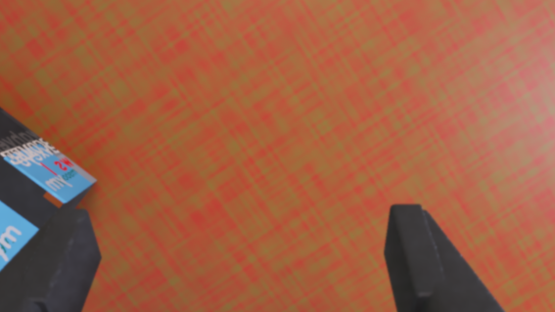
Prompt: If I drew a straight line from the surface at column 487, row 227 to the surface at column 161, row 91, how long would it be? I need it in cm.
Response: That's roughly 17.2 cm.

Prompt: Estimate the distance from the camera to the surface at column 109, row 309. I need it in cm.
Response: That's 26.2 cm.

Prompt: Is the surface at column 316, row 16 less than 20 cm out from the lens? Write 1 for yes and 0 for no.
Response: 0

Prompt: How far away from the viewer does the surface at column 487, row 227 sit? I need it in cm.
Response: I'd estimate 25.9 cm.

